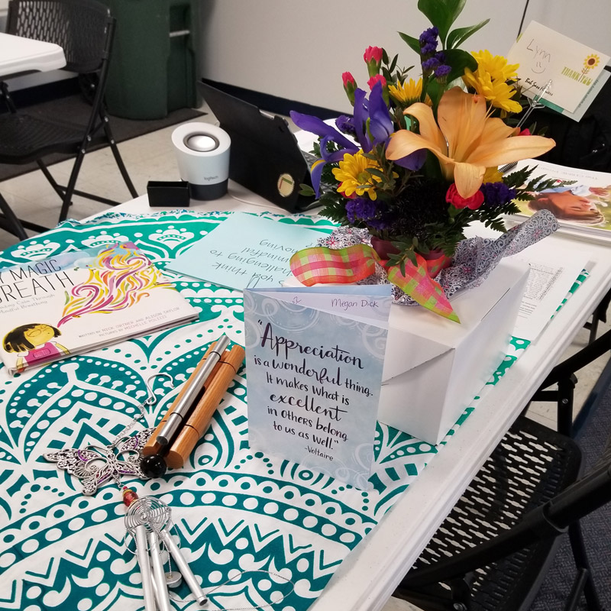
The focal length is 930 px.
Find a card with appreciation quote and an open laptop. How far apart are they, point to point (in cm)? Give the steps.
Card with appreciation quote: pixel (317, 375), depth ≈ 84.3 cm
Open laptop: pixel (261, 150), depth ≈ 138.0 cm
Gap in the image plane ≈ 30.3 cm
Depth gap = 138.0 − 84.3 = 53.7 cm
Straight-line distance = √(gap in the image plane² + depth gap²) = √(30.3² + 53.7²) = 61.7 cm
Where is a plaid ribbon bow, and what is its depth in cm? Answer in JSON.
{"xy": [365, 266], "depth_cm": 94.3}
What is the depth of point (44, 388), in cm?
97.2
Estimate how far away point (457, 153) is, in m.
0.870
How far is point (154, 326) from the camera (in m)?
1.063
